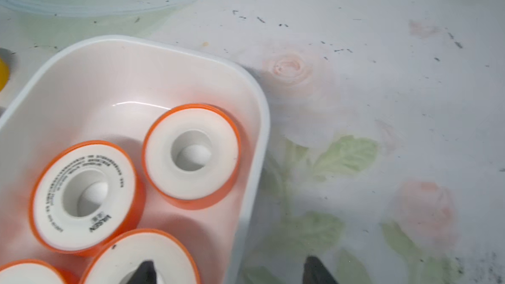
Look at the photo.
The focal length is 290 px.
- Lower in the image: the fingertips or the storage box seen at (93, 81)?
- The fingertips.
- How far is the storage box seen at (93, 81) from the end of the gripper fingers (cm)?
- 18.9 cm.
